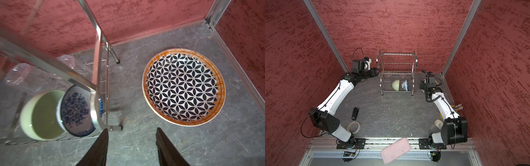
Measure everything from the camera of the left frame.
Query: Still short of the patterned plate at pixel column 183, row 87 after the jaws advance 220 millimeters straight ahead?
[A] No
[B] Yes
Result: [A] No
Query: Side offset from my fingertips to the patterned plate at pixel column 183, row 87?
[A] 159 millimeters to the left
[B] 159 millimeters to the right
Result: [B] 159 millimeters to the right
